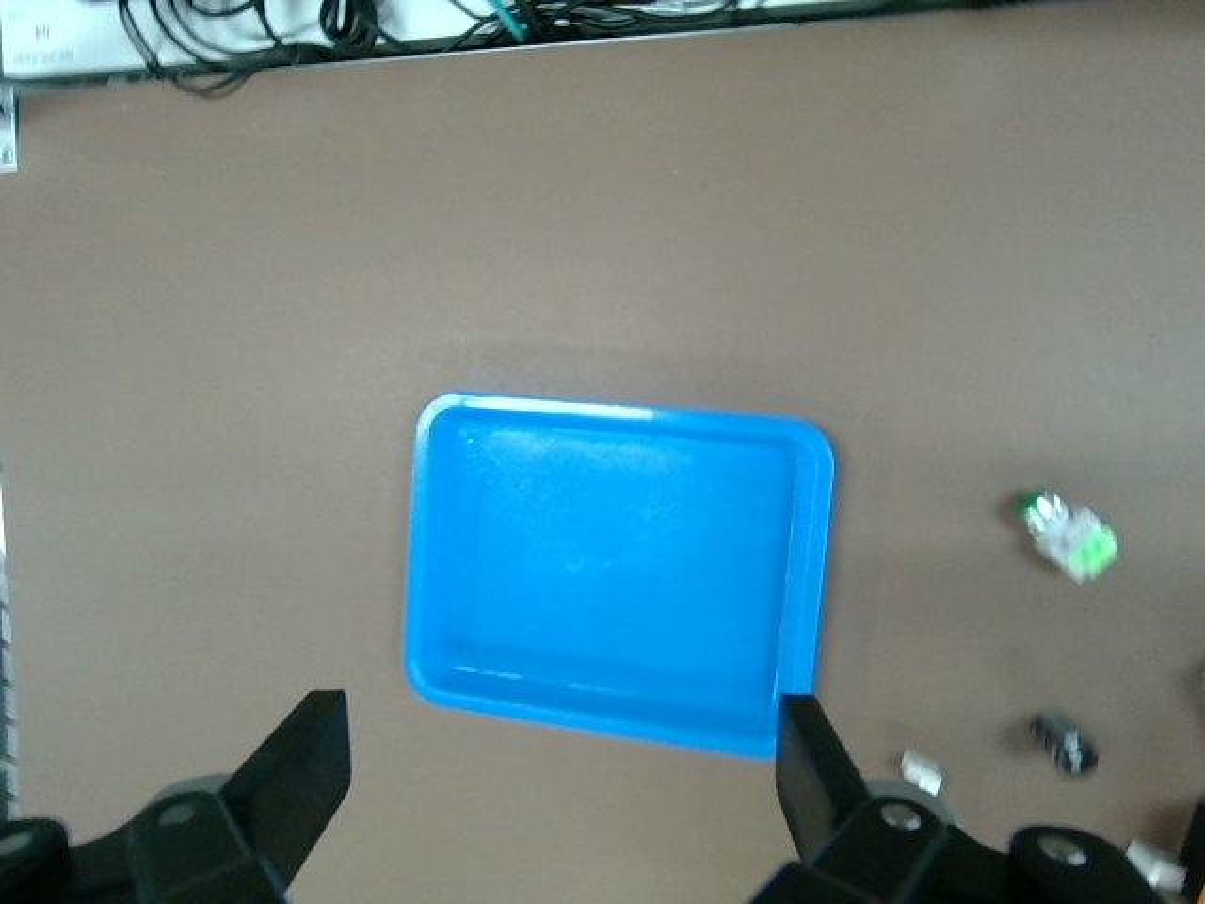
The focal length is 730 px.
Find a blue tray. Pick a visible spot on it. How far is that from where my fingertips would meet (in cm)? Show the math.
Where the fingertips would meet: at (562, 736), depth ≈ 16.4 cm
Blue tray: at (616, 560), depth ≈ 60.1 cm
Forward = object depth − fingertip depth = 60.1 − 16.4 = 43.7 cm
Right of the fingertips ≈ 1.7 cm
Down from the fingertips ≈ 2.0 cm
Straight-line distance = √(forward² + right² + down²) = √(43.7² + 1.7² + 2.0²) = 43.8 cm
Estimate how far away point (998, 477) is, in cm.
54.3
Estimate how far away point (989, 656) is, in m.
0.553
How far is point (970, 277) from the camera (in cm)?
53.7
